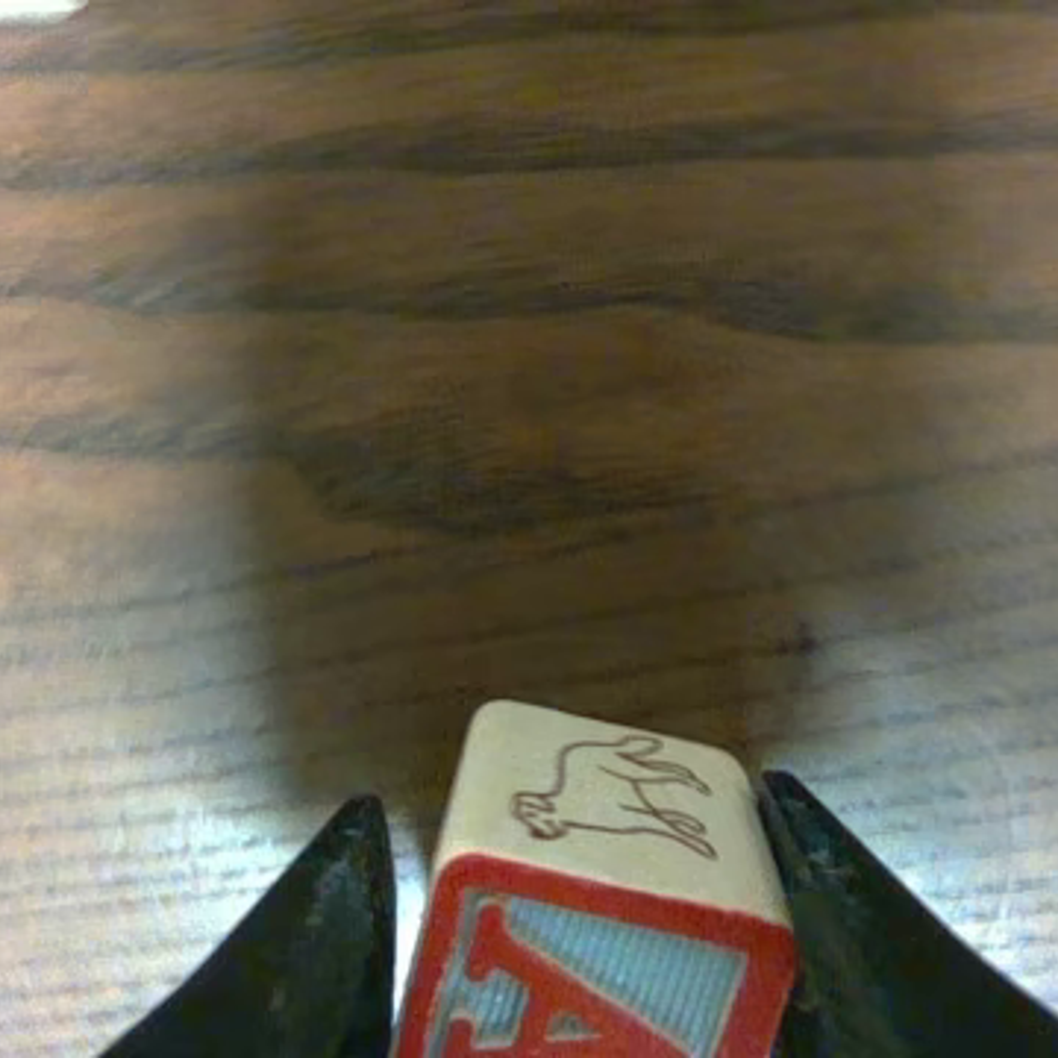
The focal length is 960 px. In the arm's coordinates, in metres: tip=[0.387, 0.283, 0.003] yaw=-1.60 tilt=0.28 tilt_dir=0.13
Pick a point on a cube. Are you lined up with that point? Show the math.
Cube: pixel (598, 941)
Spot straight below the gripper: (546, 874)
Error right in the image ≈ 0.005 m
Error up in the image ≈ 0.005 m (measured in the arm's xy plane; from this camera angle, the point appears below the landing spot)
Image right, in the arm's axes = (cos(yaw), sin(yaw)) = (cos(-1.60), sin(-1.60)) = (-0.029, -1.000)
Image up, in the arm's axes = (-sin(yaw), cos(yaw)) = (1.000, -0.029)
Move = error right · image right + error up · image up = 0.005 · (-0.029, -1.000) + 0.005 · (1.000, -0.029) = (0.005, -0.005) m
New position = tip + move = (0.387, 0.283) + (0.005, -0.005) = (0.392, 0.278) m
Distance to move = √(0.005² + (-0.005)²) = 0.007 m
Lined up (within 0.02 m)? 0.007 < 0.02, so yes
